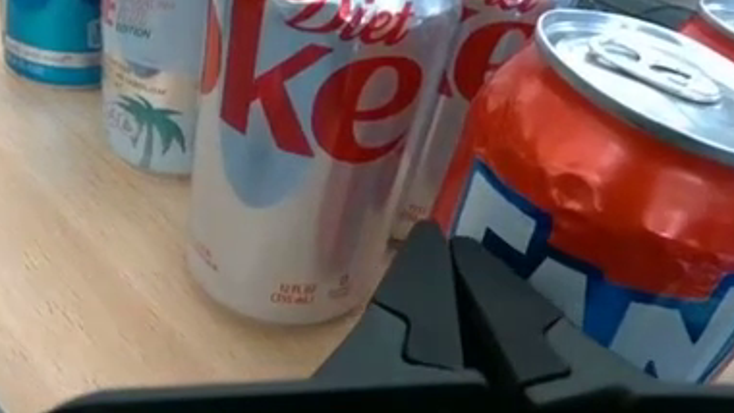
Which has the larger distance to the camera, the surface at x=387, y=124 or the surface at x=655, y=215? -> The surface at x=387, y=124.
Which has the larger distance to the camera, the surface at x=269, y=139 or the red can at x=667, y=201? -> The surface at x=269, y=139.
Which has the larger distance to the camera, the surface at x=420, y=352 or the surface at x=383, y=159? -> The surface at x=383, y=159.
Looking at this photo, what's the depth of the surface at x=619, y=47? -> 10.6 cm.
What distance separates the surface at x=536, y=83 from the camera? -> 9.9 cm.
